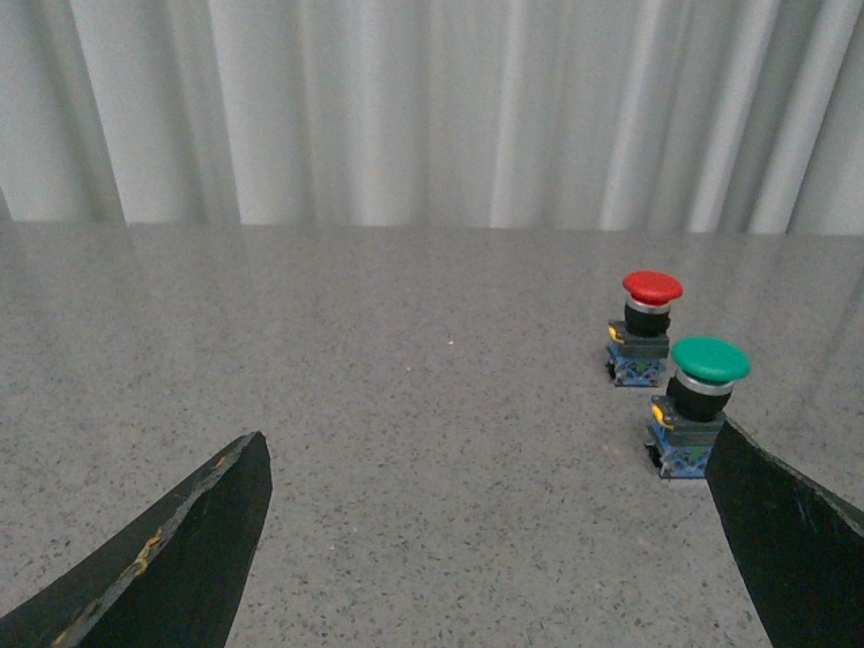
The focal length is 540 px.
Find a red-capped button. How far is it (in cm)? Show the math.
Location: (655, 289)
Edge pixels: (622, 282), (682, 294)
Span in the image = √((682 - 622)² + (294 - 282)²) = 61 px
Physical span ≈ 3.7 cm
Depth = focal length · physical span / span in the image = 540 · 3.7 / 61 = 32.8 cm
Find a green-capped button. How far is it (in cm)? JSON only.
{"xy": [706, 358], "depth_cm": 27.3}
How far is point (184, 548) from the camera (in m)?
0.071
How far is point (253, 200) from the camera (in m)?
0.664
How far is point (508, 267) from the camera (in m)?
0.562
